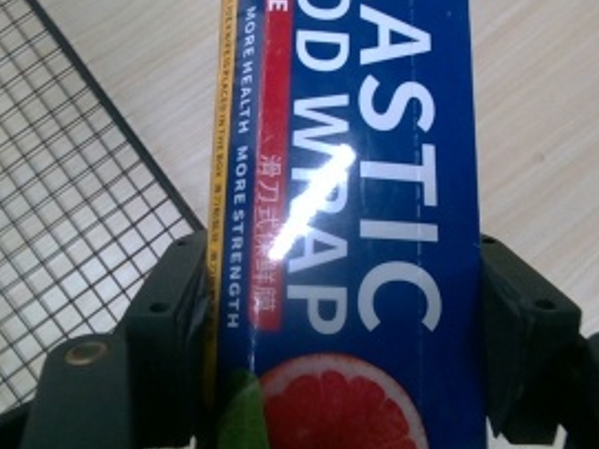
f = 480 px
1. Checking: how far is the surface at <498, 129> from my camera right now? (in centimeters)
28.0
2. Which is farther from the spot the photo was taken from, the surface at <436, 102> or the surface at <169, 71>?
surface at <169, 71>
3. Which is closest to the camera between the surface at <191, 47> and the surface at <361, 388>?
surface at <361, 388>
